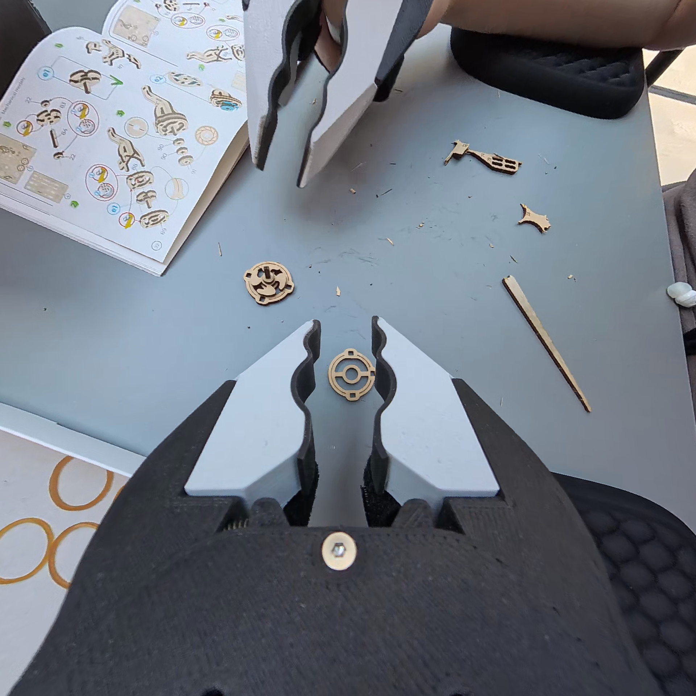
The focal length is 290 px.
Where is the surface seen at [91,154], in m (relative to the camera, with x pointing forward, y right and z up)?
(0.187, -0.164, 0.124)

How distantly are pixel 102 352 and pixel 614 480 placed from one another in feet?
1.051

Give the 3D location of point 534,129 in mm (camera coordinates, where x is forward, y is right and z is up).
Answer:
(257, 164, 193)

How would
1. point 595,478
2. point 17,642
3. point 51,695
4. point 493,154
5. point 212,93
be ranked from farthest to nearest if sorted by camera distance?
point 493,154 → point 212,93 → point 595,478 → point 17,642 → point 51,695

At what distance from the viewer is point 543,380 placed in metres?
0.197

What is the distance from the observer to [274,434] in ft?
0.250

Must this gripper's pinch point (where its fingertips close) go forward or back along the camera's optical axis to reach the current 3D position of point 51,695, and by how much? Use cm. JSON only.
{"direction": "back", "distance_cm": 11.5}

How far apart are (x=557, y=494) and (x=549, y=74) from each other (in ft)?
1.156

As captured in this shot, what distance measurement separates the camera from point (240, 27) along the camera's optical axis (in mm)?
236

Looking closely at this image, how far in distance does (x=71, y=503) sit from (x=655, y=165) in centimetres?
49.6

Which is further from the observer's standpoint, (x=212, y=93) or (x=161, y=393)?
(x=212, y=93)

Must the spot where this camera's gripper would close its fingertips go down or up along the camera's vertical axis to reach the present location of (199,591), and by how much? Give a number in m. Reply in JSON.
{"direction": "down", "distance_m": 0.052}

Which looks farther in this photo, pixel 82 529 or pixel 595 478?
pixel 595 478

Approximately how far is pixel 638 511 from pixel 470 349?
0.407 ft

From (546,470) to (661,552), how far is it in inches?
6.86

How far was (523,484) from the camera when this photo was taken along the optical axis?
0.064 metres

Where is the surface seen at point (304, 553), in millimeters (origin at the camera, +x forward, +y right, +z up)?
(50, -7, -35)

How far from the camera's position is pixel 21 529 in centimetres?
14.1

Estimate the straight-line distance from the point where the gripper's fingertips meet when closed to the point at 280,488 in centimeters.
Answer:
9.7

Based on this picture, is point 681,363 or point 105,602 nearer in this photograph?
point 105,602

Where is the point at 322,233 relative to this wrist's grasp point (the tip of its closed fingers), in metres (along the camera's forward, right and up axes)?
(0.052, -0.017, 0.066)

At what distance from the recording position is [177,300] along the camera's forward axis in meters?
0.180

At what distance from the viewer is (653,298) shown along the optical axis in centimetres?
22.6

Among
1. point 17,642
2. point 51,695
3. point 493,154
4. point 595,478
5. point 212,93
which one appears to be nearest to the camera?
point 51,695

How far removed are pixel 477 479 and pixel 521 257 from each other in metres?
0.210

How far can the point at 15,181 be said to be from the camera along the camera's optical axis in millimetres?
183

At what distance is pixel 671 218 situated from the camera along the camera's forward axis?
25.0 centimetres
